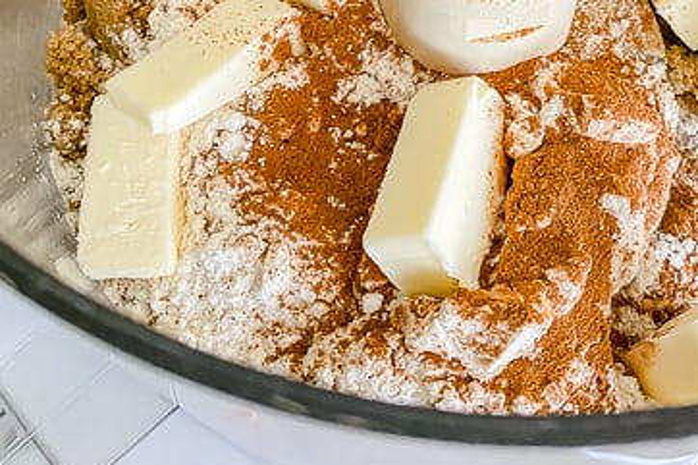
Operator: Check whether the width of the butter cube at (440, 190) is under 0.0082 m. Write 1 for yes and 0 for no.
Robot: 0
